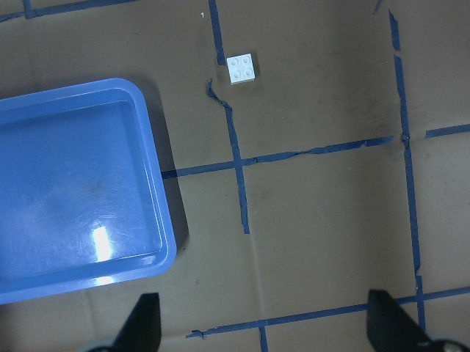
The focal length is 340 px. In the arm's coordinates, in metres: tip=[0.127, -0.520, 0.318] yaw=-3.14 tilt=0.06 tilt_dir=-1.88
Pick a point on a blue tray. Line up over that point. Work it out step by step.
Blue tray: at (85, 223)
Going straight down, the gripper lands at: (241, 205)
Gap right in the image ≈ -0.219 m
Gap up in the image ≈ -0.020 m
Image right, in the arm's axes = (cos(yaw), sin(yaw)) = (cos(-3.14), sin(-3.14)) = (-1.000, -0.002)
Image up, in the arm's axes = (-sin(yaw), cos(yaw)) = (0.002, -1.000)
Move = gap right * image right + gap up * image up = -0.219 * (-1.000, -0.002) + (-0.020) * (0.002, -1.000) = (0.219, 0.020) m
Target = tip + move = (0.127, -0.520) + (0.219, 0.020) = (0.346, -0.500) m
Distance to move = sqrt(0.219^2 + 0.020^2) = 0.220 m
Lined up to begin with (within 0.02 m)? 0.220 >= 0.02, so no
